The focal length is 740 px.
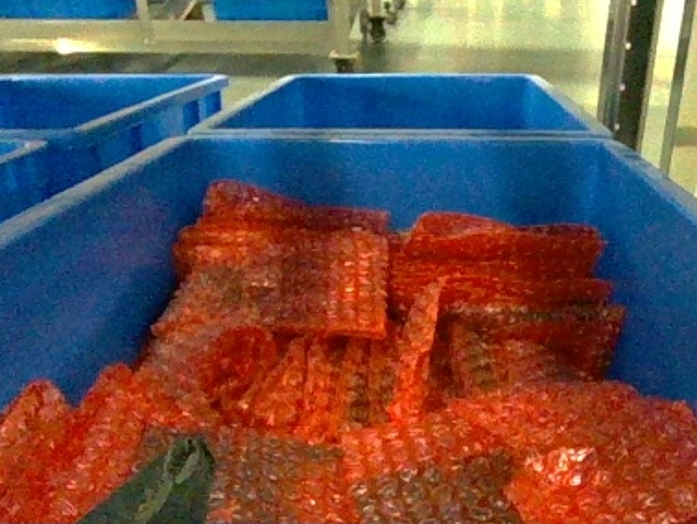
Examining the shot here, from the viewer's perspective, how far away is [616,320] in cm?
47.8

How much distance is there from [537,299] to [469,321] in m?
0.054

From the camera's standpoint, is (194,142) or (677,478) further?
(194,142)

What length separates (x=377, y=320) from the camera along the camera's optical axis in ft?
1.434

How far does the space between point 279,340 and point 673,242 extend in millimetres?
224

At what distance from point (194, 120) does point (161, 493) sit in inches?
34.92

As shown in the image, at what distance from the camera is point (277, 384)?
1.220 ft

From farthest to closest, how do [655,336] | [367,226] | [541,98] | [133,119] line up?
[541,98] > [133,119] > [367,226] > [655,336]

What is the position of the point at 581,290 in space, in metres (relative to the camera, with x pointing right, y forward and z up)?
(0.159, 0.491, -0.020)

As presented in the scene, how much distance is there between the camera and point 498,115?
1.007 m

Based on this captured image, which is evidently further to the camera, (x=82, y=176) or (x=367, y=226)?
(x=82, y=176)

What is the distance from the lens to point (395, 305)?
47.3 centimetres

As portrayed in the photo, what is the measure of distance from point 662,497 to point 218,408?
203mm

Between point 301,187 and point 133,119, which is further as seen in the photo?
point 133,119

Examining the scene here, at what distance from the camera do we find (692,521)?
0.252 meters

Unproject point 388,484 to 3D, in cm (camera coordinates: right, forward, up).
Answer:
(1.6, 29.2, -8.9)

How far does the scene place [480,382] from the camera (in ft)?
1.340

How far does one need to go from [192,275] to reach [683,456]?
0.337 m

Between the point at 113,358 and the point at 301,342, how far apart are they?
0.368 ft

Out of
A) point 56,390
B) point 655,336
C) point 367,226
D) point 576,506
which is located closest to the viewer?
point 576,506

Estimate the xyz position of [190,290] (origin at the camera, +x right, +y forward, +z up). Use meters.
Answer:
(-0.100, 0.494, -0.019)

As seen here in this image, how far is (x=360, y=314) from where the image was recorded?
0.442 m

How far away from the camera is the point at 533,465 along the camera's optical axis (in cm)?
28.3
